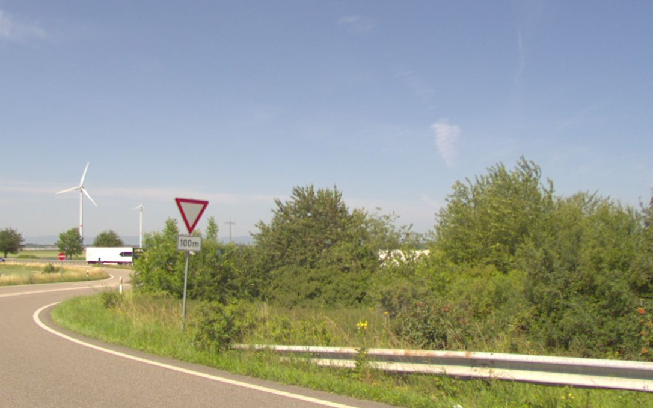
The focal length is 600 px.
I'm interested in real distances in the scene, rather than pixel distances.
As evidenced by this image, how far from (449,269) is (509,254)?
17.6 feet

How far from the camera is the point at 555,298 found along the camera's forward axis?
1739 centimetres

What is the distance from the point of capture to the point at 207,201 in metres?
12.6

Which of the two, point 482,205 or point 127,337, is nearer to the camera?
point 127,337

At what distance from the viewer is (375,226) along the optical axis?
39000 mm

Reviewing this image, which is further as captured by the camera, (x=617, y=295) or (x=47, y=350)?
(x=617, y=295)

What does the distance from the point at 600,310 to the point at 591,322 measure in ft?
3.94

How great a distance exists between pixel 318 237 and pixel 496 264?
38.3 ft

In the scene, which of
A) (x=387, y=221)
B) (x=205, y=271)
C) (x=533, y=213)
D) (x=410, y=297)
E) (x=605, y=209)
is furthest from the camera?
(x=605, y=209)

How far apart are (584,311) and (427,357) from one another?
7.72 metres

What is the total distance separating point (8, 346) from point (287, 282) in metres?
25.8

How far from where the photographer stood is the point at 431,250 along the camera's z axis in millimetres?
36198

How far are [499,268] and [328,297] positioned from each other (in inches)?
397

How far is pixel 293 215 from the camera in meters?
42.3

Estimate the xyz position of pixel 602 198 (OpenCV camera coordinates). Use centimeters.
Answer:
(2803, -37, 6408)

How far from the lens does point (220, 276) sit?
111 feet

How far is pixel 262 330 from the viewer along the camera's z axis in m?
10.7

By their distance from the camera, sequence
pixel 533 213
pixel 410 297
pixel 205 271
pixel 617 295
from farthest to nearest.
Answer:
1. pixel 533 213
2. pixel 205 271
3. pixel 410 297
4. pixel 617 295

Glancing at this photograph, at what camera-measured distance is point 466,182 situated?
37.7 m

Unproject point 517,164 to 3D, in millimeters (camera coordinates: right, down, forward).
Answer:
(11639, -2300, 38325)

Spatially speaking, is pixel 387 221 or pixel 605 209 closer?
pixel 387 221

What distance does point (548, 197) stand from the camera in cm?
3766

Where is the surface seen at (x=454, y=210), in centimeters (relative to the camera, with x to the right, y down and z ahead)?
(745, 39, 3604)
